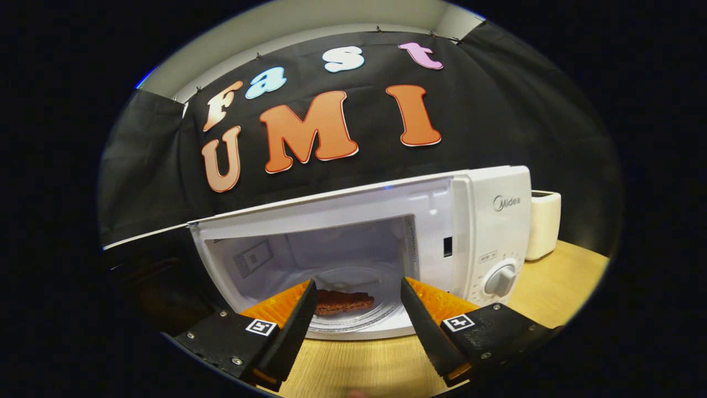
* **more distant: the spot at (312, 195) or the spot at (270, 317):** the spot at (312, 195)
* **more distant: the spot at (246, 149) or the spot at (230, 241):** the spot at (246, 149)
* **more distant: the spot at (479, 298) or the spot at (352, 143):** the spot at (352, 143)
